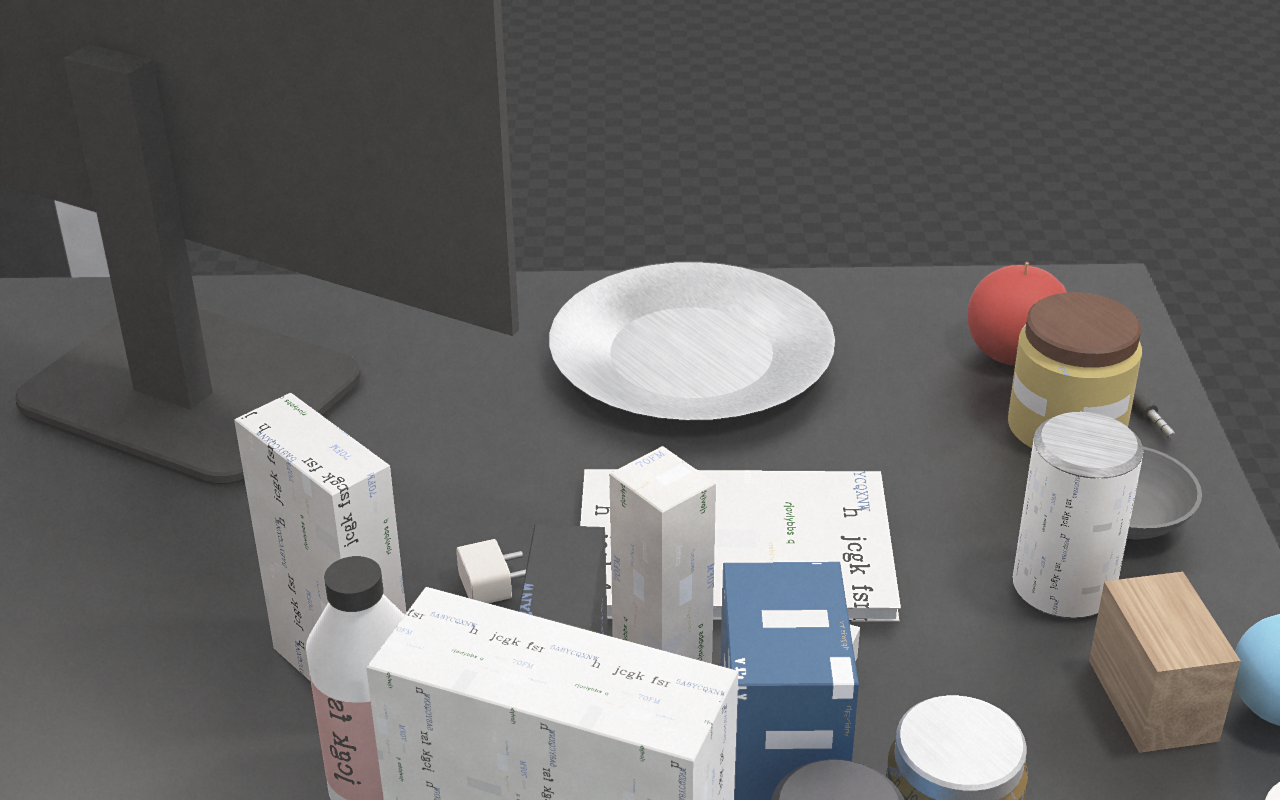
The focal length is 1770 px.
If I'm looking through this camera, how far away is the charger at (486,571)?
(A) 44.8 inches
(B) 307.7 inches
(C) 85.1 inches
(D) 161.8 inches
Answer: A
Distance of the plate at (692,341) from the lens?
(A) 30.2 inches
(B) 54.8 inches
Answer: B
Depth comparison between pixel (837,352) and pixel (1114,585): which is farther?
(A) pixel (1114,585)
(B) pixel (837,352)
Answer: B
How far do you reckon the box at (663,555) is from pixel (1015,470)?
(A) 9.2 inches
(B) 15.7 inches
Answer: B
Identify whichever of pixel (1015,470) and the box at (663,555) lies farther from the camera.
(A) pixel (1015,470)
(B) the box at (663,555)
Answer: A
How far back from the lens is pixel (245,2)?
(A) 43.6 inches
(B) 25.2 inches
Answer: A
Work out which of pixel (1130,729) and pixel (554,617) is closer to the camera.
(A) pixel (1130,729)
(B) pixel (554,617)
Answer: B
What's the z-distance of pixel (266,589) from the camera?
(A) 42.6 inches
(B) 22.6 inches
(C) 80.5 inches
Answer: A
